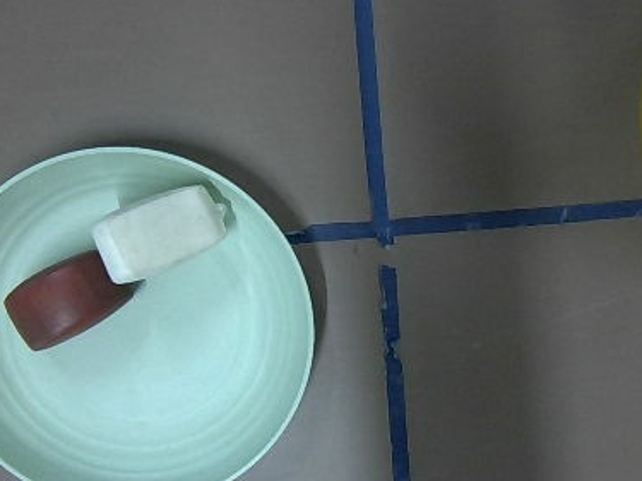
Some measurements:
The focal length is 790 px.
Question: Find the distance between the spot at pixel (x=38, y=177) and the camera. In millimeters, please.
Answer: 437 mm

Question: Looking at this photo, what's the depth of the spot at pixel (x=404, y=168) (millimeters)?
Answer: 454 mm

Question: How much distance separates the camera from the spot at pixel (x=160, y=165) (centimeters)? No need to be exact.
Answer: 44 cm

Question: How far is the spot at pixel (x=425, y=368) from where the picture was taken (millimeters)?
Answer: 466 mm

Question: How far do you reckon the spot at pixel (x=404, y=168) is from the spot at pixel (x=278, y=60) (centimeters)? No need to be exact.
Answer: 9 cm

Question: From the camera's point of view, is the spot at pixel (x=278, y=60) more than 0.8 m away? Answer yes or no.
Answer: No

